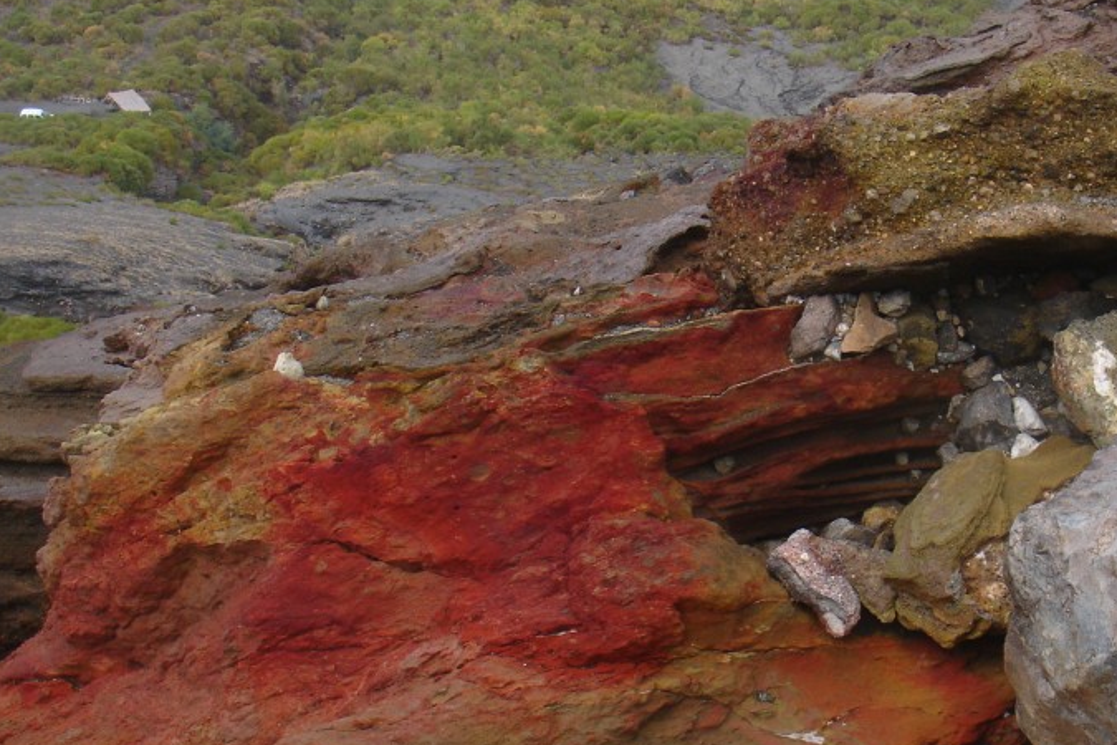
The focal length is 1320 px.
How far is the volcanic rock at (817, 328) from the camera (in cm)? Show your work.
Opposite edges: (830, 295), (799, 361)
Actual span ≈ 36.2 cm
Apparent span = √((830 − 799)² + (361 − 295)²) = 73 px
Depth = focal length × actual span ÷ apparent span = 1320 × 36.2 ÷ 73 = 654.6 cm
